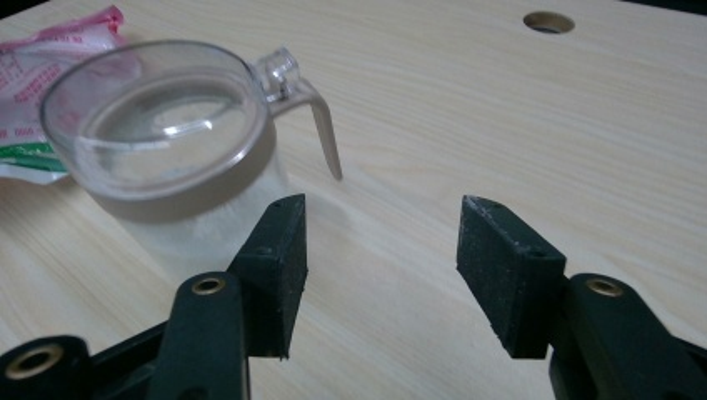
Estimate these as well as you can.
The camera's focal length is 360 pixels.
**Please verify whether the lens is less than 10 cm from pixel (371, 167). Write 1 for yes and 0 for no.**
0

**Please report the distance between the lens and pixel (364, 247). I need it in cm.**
21.4 cm

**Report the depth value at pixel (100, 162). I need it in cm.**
13.2 cm

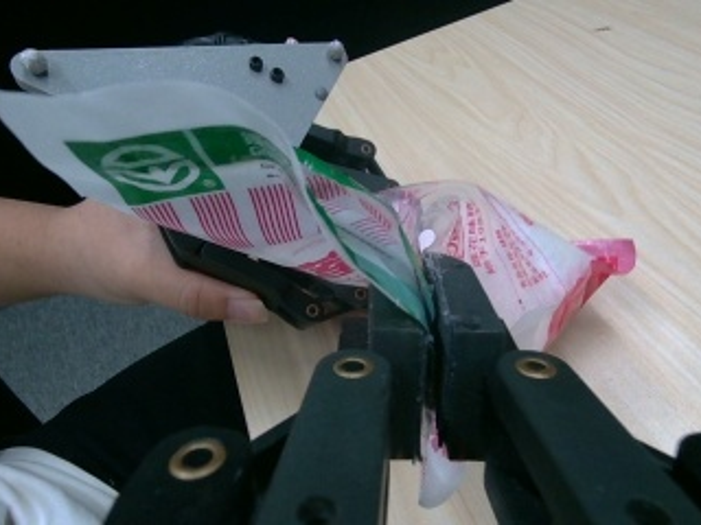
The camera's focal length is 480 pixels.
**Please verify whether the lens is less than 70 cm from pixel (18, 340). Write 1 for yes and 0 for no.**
0

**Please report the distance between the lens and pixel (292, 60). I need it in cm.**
15.1 cm

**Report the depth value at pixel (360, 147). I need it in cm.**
21.9 cm

